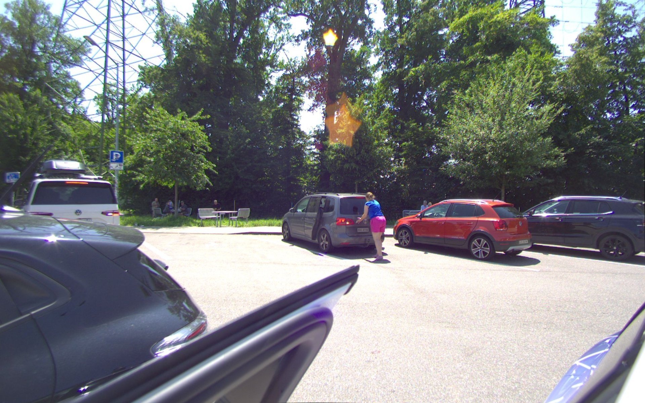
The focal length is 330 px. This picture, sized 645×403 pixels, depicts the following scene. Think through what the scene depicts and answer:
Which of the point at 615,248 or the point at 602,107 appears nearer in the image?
the point at 615,248

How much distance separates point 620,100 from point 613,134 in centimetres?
532

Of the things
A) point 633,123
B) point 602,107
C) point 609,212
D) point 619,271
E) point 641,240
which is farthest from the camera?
point 602,107

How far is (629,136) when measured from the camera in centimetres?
1946

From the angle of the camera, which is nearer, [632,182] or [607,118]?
[632,182]

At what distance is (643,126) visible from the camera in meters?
21.7

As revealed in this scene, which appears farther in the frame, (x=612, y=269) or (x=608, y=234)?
(x=608, y=234)

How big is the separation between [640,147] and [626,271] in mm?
19171

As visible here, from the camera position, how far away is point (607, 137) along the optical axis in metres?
19.6

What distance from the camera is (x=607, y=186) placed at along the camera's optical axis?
1893 centimetres

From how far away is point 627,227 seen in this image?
8.24 metres

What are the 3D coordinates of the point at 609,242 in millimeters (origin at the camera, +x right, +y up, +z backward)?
(7494, -1119, -8586)

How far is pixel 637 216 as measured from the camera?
8.13 meters

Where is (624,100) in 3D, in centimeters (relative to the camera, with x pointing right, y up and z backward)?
(2066, 633, -2251)

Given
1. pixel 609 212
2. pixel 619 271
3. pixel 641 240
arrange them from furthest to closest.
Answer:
pixel 609 212 > pixel 641 240 > pixel 619 271

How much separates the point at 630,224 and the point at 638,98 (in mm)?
21306

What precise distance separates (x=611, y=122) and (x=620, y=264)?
1752cm

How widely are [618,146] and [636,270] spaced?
15.5 m

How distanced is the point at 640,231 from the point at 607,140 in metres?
14.6

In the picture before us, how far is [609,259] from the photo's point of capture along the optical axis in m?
8.20

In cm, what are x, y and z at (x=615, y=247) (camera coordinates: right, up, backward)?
(756, -121, -847)

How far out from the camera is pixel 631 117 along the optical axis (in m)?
19.4

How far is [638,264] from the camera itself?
768 centimetres
